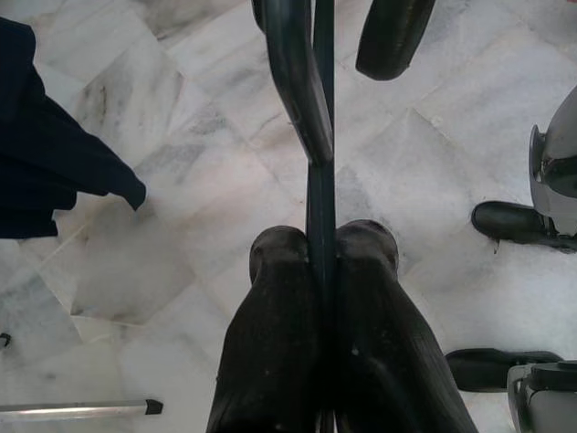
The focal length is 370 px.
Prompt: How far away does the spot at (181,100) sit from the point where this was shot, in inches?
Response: 36.2

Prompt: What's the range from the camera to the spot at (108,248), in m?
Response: 0.889

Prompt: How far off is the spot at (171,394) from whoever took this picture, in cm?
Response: 76.7

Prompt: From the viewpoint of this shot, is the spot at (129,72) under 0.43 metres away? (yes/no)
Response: No

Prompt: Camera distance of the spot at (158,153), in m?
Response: 0.904

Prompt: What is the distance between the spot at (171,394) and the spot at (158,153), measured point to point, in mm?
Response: 544

